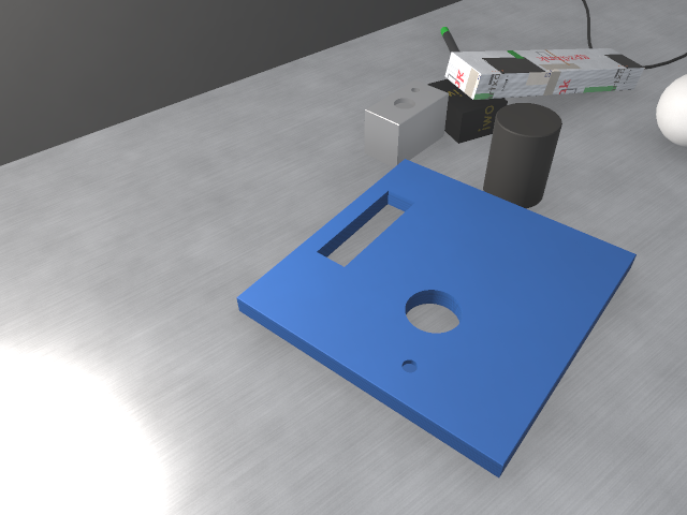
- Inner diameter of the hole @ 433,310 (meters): 0.038 metres
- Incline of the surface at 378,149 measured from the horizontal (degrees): 90°
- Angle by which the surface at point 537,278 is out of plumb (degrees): 90°
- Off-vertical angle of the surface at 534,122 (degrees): 90°
